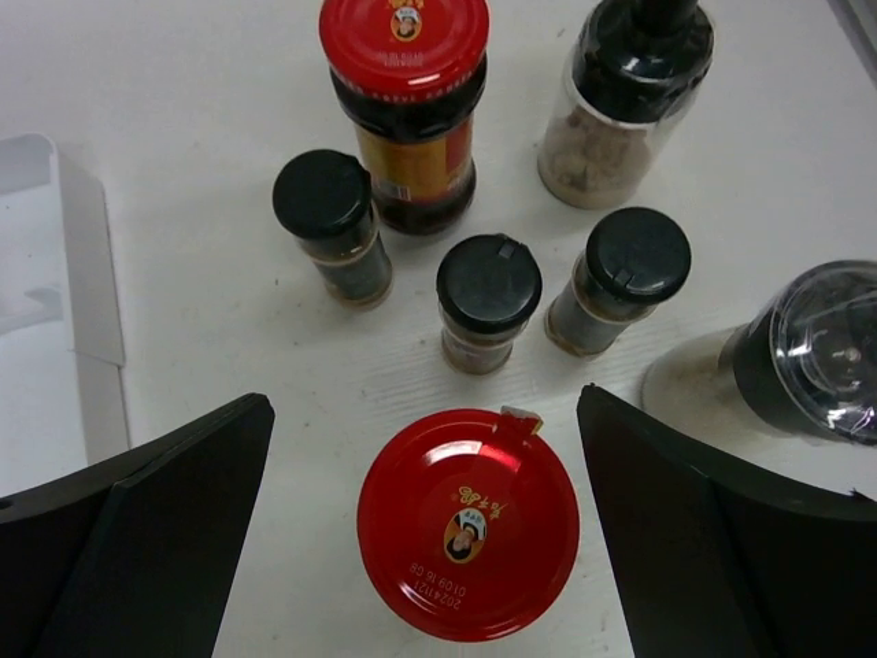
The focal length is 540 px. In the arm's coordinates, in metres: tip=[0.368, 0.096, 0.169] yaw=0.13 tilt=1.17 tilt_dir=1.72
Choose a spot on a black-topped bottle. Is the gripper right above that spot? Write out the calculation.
Black-topped bottle: at (324, 188)
Going straight down, the gripper lands at: (427, 413)
Offset right in the picture: about -0.044 m
Offset up in the picture: about 0.097 m
Picture right, in the arm's axes = (cos(yaw), sin(yaw)) = (cos(0.13), sin(0.13)) = (0.992, 0.130)
Picture up, in the arm's axes = (-sin(yaw), cos(yaw)) = (-0.130, 0.992)
Move = offset right * picture right + offset up * picture up = -0.044 * (0.992, 0.130) + 0.097 * (-0.130, 0.992) = (-0.056, 0.091) m
Target = tip + move = (0.368, 0.096) + (-0.056, 0.091) = (0.312, 0.187) m
Length of the move = sqrt((-0.056)^2 + 0.091^2) = 0.107 m
Lined up (within 0.02 m)? 0.107 >= 0.02, so no
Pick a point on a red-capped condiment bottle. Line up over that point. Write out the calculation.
Red-capped condiment bottle: at (406, 58)
Going straight down, the gripper lands at: (427, 413)
Offset right in the picture: about -0.007 m
Offset up in the picture: about 0.133 m
Picture right, in the arm's axes = (cos(yaw), sin(yaw)) = (cos(0.13), sin(0.13)) = (0.992, 0.130)
Picture up, in the arm's axes = (-sin(yaw), cos(yaw)) = (-0.130, 0.992)
Move = offset right * picture right + offset up * picture up = -0.007 * (0.992, 0.130) + 0.133 * (-0.130, 0.992) = (-0.024, 0.131) m
Target = tip + move = (0.368, 0.096) + (-0.024, 0.131) = (0.344, 0.227) m
Length of the move = sqrt((-0.024)^2 + 0.131^2) = 0.133 m
Lined up already (within 0.02 m)? 0.133 >= 0.02, so no
